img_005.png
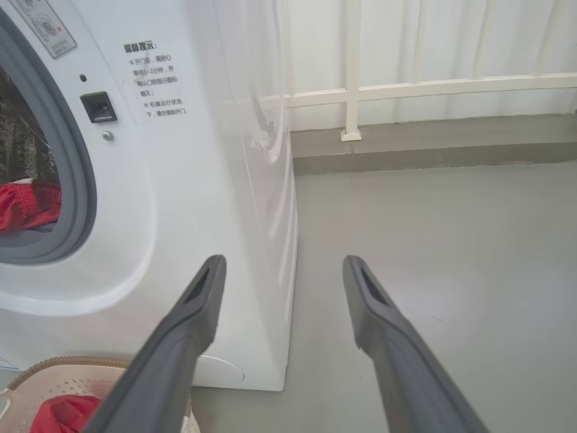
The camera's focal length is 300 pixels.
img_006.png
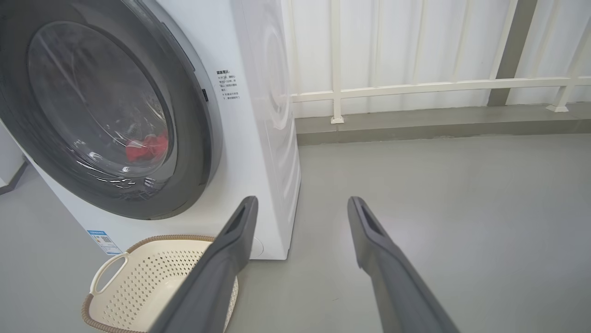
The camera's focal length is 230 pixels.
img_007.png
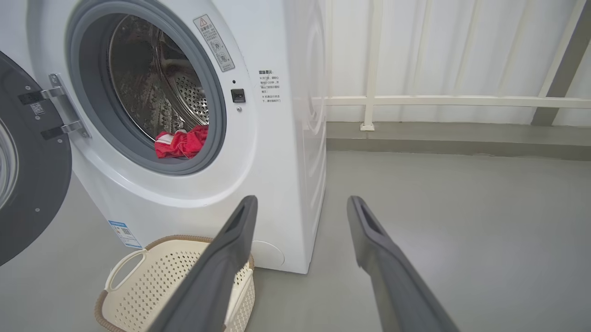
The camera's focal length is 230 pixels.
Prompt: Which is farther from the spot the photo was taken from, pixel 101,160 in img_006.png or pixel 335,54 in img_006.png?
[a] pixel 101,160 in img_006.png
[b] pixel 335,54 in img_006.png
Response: b

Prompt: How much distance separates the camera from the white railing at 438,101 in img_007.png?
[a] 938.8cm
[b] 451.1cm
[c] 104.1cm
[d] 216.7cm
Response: c

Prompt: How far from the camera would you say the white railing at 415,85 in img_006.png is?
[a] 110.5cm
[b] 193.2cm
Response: a

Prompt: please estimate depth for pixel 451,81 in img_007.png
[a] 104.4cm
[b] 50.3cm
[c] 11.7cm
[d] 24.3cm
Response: a

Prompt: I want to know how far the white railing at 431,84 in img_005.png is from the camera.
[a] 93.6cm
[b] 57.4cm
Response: a

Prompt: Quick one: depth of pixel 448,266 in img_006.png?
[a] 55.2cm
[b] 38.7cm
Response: a

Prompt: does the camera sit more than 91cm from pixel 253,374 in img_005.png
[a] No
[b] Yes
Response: a

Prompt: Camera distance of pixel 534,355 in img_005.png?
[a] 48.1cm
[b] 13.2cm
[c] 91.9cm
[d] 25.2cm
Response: a

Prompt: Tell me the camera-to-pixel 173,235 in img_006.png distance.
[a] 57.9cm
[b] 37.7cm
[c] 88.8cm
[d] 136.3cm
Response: a

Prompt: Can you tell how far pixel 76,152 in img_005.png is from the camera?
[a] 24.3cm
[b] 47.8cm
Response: a

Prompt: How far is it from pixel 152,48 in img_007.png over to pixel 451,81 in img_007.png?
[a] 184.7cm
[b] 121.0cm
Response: b

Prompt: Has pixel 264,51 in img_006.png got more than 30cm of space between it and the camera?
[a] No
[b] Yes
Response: b

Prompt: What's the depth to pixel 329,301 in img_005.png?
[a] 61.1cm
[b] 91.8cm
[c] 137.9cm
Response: a

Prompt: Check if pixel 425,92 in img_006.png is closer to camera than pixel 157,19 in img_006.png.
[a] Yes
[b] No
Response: b

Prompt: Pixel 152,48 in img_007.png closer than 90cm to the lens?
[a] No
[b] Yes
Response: b

